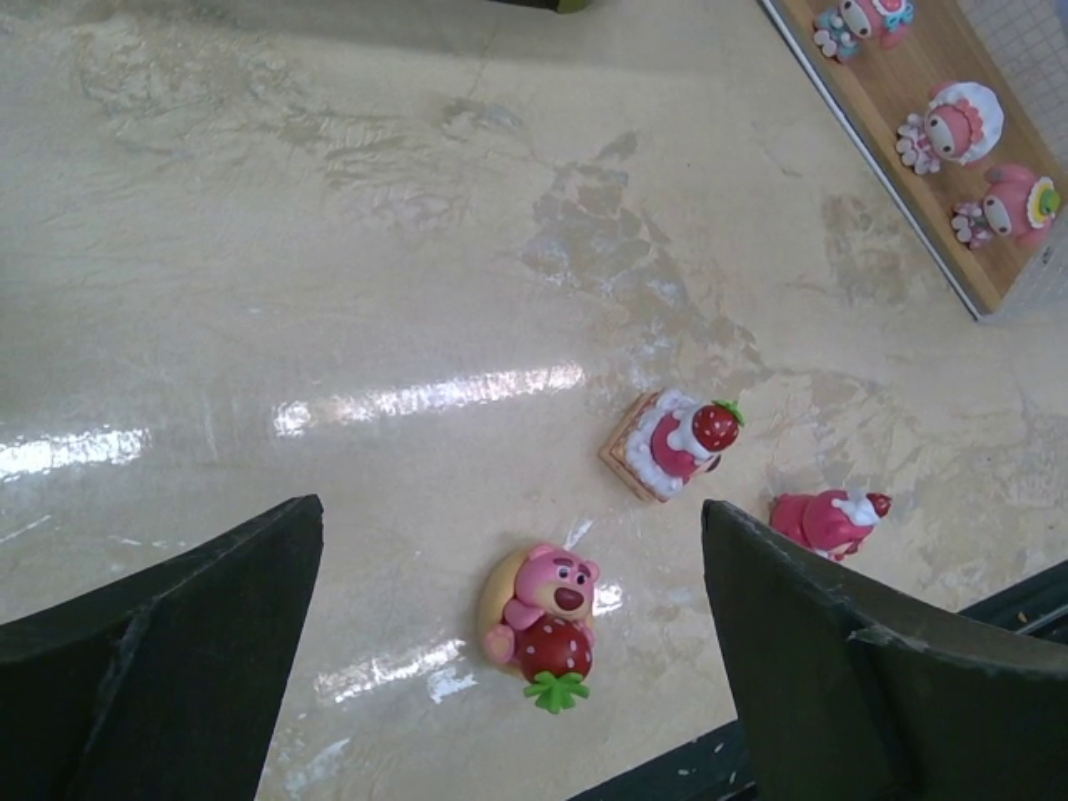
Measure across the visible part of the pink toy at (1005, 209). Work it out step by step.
Physical size ≈ 4.7 cm
Edges: (1005, 166), (1006, 236)
Size in pixels = √((1006 - 1005)² + (236 - 166)²) = 70 px
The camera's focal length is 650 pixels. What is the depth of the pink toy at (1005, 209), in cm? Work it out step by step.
Distance from the camera = focal length × physical size / size in pixels = 650 × 4.7 / 70 = 43.6 cm
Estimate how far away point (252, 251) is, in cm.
28.9
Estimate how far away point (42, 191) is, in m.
0.259
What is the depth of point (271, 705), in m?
0.119
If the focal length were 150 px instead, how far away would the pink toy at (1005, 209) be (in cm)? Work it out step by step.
Distance from the camera = focal length × physical size / size in pixels = 150 × 4.7 / 70 = 10.1 cm
